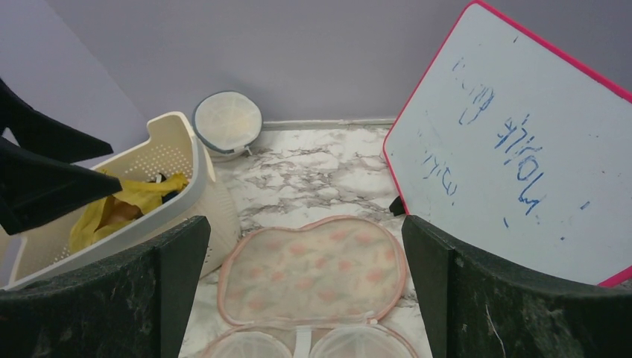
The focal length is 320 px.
The camera depth at the mustard-yellow bra located at x=127, y=205 is 57 cm.
Of the two, the point at x=516, y=161 and the point at x=68, y=332, the one nearest the camera is the point at x=68, y=332.
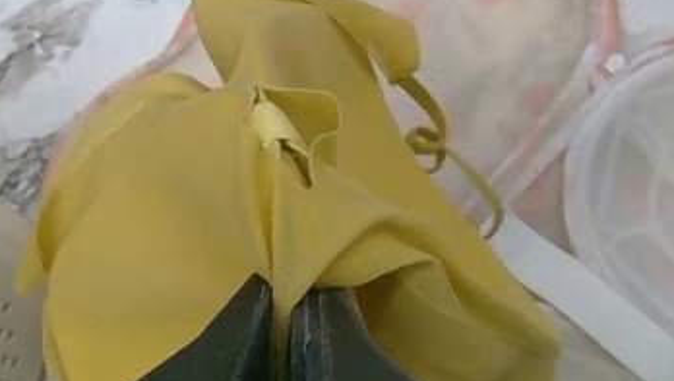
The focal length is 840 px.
The camera depth at the mustard-yellow bra located at x=275, y=155 is 14 cm.
Of the two, the opened laundry bag located at x=452, y=0 and the point at x=274, y=242, the one nearest the camera is the point at x=274, y=242.
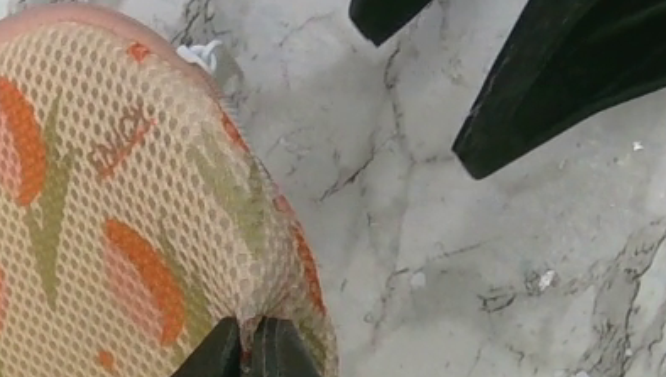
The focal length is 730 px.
The camera depth at the white marble desk located at x=611, y=267 is 27 cm.
Of the two, the point at x=193, y=359 and the point at x=455, y=129, the one nearest the camera is the point at x=193, y=359.
